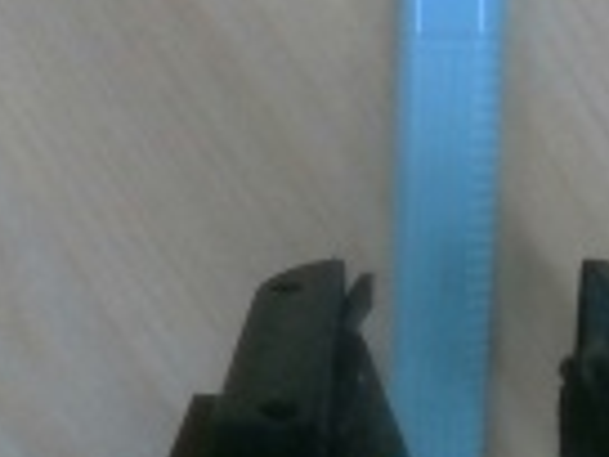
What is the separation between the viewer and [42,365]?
0.14m

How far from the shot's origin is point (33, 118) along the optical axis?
0.14 m

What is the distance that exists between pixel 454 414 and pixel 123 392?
49 mm

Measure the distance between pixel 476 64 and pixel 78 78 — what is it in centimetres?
5.3

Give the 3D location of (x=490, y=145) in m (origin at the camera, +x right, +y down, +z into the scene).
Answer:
(0.024, -0.010, 0.122)

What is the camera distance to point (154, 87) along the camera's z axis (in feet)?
0.44

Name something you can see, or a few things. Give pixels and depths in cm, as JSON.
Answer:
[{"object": "toothbrush", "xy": [445, 185], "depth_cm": 12.3}]

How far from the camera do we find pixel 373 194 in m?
0.13

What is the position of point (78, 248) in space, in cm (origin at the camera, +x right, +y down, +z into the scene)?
(-3.1, 0.3, 13.9)

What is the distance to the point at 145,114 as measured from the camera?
0.440 feet

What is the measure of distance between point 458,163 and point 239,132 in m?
0.03

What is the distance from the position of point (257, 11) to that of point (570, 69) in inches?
1.63

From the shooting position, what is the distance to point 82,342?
142mm

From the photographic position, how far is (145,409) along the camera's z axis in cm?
14.3

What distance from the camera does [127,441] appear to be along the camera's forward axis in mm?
144
